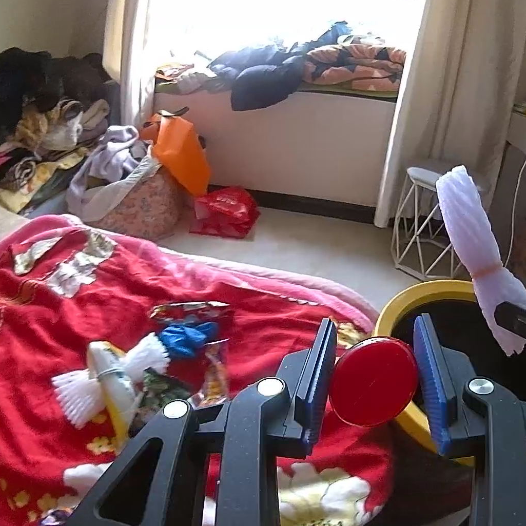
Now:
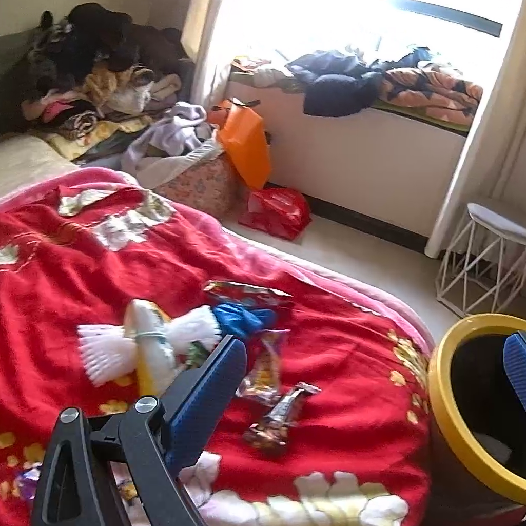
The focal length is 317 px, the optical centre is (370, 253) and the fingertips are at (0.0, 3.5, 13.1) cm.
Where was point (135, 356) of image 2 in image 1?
[102, 394]
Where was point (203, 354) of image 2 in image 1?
[157, 378]
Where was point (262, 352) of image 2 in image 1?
[209, 364]
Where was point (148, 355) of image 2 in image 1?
[111, 390]
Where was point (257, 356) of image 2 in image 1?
[206, 368]
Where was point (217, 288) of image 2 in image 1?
[161, 312]
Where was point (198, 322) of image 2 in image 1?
[147, 350]
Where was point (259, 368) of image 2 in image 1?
[209, 380]
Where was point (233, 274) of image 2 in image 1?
[174, 296]
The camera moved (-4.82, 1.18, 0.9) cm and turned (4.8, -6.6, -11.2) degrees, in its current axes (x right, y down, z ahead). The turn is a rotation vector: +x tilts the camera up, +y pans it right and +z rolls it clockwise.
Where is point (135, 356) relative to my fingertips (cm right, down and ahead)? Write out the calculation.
Same point in image 1: (102, 394)
Lens distortion: too large to triangulate
Estimated depth ≈ 18.8 cm
Right of the camera ≈ -18.5 cm
Down from the camera ≈ 8.1 cm
From the fingertips = (right, down, depth) - fingertips = (-18.5, 8.1, 18.8) - (0.0, 3.5, 13.1) = (-18.5, 4.6, 5.7) cm
Between the fingers? no
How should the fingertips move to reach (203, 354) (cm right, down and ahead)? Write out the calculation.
Same point in image 1: (157, 378)
Lens distortion: too large to triangulate
Estimated depth ≈ 22.3 cm
Right of the camera ≈ -13.6 cm
Down from the camera ≈ 8.2 cm
From the fingertips = (right, down, depth) - fingertips = (-13.6, 8.2, 22.3) - (0.0, 3.5, 13.1) = (-13.6, 4.7, 9.2) cm
Between the fingers? no
